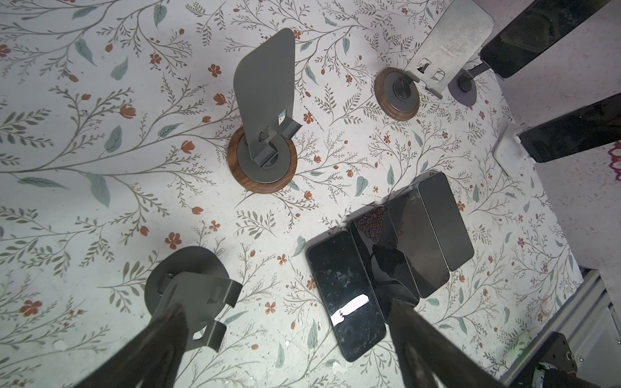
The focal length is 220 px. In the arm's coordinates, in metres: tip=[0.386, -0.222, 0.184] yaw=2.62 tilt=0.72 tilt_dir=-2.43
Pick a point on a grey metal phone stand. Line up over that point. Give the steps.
Grey metal phone stand: at (262, 155)
Spot straight below the gripper: (248, 268)
Offset right in the picture ≈ 0.004 m
Offset up in the picture ≈ 0.112 m
Picture right, in the arm's axes = (cos(yaw), sin(yaw)) = (cos(2.62), sin(2.62)) = (-0.867, 0.498)
Picture up, in the arm's axes = (-sin(yaw), cos(yaw)) = (-0.498, -0.867)
Move = offset right × picture right + offset up × picture up = 0.004 × (-0.867, 0.498) + 0.112 × (-0.498, -0.867) = (-0.059, -0.095) m
New position = tip + move = (0.386, -0.222) + (-0.059, -0.095) = (0.327, -0.317) m
Length of the move = √((-0.059)² + (-0.095)²) = 0.112 m
Lined up already (within 0.02 m)? 0.112 ≥ 0.02, so no
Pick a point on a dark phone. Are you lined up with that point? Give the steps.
Dark phone: at (335, 263)
Spot straight below the gripper: (248, 268)
Offset right in the picture ≈ 0.113 m
Offset up in the picture ≈ 0.002 m
Picture right, in the arm's axes = (cos(yaw), sin(yaw)) = (cos(2.62), sin(2.62)) = (-0.867, 0.498)
Picture up, in the arm's axes = (-sin(yaw), cos(yaw)) = (-0.498, -0.867)
Move = offset right × picture right + offset up × picture up = 0.113 × (-0.867, 0.498) + 0.002 × (-0.498, -0.867) = (-0.099, 0.055) m
New position = tip + move = (0.386, -0.222) + (-0.099, 0.055) = (0.287, -0.167) m
Length of the move = √((-0.099)² + 0.055²) = 0.113 m
Lined up (within 0.02 m)? 0.113 ≥ 0.02, so no
